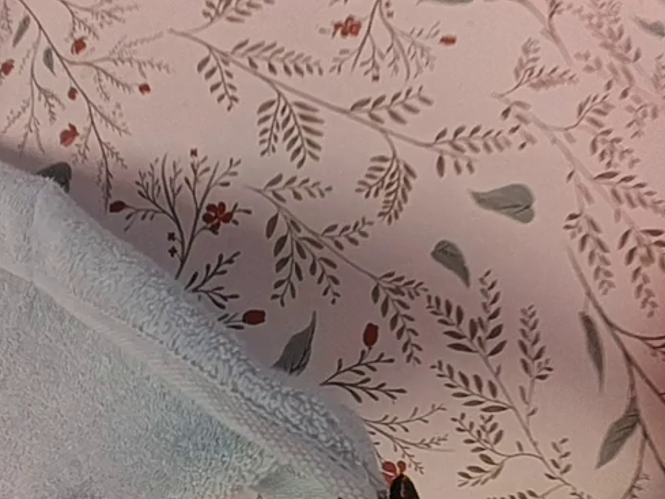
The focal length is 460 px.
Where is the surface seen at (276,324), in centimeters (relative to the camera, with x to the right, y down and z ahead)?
(-2.4, 3.2, 19.6)

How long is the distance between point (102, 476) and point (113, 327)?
7.9 centimetres

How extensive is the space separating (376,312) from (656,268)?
147mm

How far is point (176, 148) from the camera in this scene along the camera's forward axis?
20.8 centimetres

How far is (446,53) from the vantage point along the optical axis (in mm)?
213

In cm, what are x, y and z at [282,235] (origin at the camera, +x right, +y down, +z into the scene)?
(-2.2, -0.6, 20.1)

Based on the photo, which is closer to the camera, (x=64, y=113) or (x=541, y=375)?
(x=541, y=375)

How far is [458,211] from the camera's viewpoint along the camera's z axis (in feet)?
0.66

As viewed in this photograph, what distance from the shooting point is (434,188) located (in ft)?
0.67

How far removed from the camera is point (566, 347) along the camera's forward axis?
19.2cm

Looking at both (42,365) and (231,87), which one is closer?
(42,365)

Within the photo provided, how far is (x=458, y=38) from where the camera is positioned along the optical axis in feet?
0.70

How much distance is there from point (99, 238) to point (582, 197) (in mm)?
214

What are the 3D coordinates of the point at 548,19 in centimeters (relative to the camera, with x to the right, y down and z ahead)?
(11.7, -12.9, 21.7)

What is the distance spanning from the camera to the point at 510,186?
7.98 inches

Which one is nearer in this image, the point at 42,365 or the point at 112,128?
the point at 42,365

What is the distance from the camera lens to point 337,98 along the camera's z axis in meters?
0.21

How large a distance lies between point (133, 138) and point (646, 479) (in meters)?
0.31

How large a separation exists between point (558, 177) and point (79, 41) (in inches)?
10.47

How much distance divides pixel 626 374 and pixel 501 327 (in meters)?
0.07

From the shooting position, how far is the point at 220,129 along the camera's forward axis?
208 millimetres
